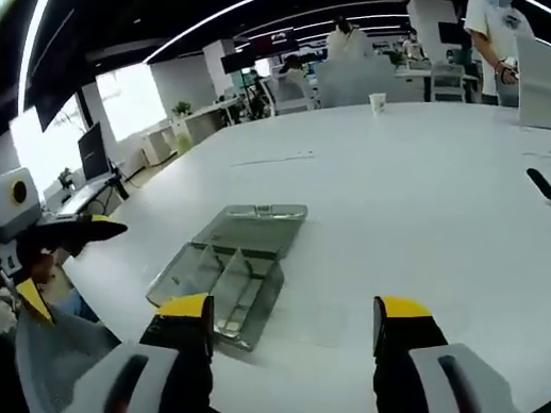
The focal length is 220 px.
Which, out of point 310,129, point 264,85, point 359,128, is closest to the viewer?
point 359,128

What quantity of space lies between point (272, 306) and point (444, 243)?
24.3cm

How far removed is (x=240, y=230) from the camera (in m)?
0.364

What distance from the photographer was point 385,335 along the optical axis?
0.224 feet

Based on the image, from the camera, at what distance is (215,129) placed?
4.355m

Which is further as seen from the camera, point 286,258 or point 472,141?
point 472,141

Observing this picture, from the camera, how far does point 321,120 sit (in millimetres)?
881

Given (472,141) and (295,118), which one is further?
(295,118)

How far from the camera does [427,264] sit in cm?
22.7

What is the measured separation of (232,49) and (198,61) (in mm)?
1107

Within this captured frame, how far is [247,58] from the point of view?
3406mm

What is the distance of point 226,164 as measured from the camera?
0.732 meters

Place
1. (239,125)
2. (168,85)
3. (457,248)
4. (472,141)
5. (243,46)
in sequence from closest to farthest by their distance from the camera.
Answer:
(457,248) → (472,141) → (239,125) → (168,85) → (243,46)

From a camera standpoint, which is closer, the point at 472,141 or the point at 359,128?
the point at 472,141

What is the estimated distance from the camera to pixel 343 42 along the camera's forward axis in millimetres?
1759

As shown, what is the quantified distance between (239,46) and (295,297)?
714.1 cm

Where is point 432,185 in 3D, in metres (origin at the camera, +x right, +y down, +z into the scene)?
(0.292, -0.036, 0.343)

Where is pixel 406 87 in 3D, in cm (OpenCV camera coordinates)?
(154.7, -139.7, 204.6)

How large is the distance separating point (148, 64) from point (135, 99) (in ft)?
3.575

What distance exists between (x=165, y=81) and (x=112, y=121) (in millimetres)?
1854

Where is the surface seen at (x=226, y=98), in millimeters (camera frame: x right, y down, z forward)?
(-1072, -2274, 4279)

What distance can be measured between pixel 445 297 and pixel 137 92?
597.5cm

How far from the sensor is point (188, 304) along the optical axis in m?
0.090
